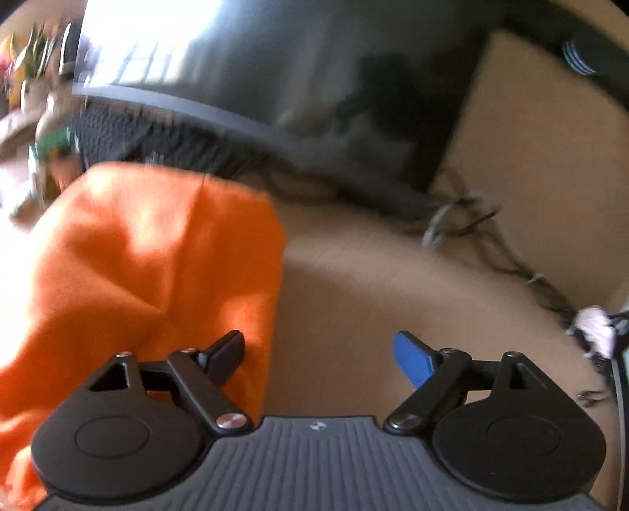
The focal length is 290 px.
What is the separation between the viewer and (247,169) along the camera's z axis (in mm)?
347

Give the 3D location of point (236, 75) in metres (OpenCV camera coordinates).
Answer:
(-0.081, -0.184, 0.240)

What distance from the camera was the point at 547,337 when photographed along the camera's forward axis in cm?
27.3

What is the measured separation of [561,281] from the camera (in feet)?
1.082

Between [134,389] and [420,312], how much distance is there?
0.832ft

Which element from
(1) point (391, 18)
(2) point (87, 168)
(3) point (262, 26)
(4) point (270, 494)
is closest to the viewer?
(4) point (270, 494)

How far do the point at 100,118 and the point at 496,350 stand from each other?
2.264 feet

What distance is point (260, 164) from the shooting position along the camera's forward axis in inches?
15.07

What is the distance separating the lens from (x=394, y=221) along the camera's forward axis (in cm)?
38.3

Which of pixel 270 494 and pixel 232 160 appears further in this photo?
pixel 232 160

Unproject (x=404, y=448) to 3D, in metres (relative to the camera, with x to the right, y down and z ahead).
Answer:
(0.017, 0.037, 0.048)

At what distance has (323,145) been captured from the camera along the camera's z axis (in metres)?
0.233

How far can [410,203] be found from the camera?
215mm

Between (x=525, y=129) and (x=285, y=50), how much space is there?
0.296 meters

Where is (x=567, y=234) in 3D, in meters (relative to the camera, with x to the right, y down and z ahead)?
(0.347, -0.038, 0.299)

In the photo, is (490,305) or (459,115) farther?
(490,305)

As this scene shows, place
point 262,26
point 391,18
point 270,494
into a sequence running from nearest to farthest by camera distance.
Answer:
point 270,494
point 391,18
point 262,26

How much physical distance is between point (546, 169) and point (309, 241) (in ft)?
1.053

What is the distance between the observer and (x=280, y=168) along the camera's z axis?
403mm

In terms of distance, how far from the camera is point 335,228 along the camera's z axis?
342 mm

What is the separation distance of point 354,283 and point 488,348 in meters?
0.153

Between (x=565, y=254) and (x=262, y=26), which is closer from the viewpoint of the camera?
(x=262, y=26)

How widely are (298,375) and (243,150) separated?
27.0 centimetres
